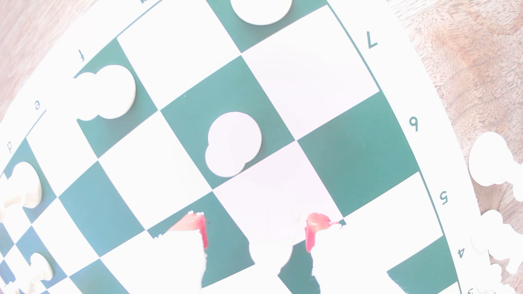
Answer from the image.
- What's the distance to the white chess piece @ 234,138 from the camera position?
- The depth is 12.2cm.
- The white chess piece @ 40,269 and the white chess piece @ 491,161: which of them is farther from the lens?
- It would be the white chess piece @ 40,269.
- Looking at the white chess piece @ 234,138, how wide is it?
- It's about 2.4cm across.
